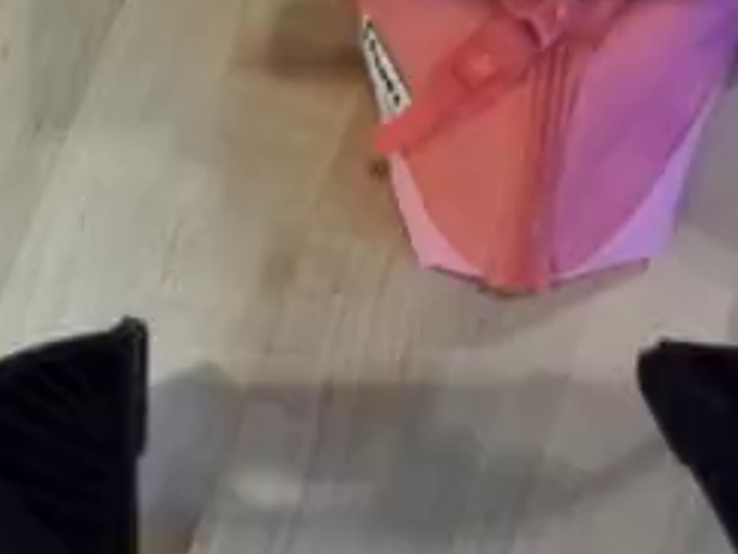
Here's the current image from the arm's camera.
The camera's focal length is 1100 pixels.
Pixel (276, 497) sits 0.351 m from the camera.
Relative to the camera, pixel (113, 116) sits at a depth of 0.377 m.
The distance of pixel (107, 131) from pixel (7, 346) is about 0.082 m.
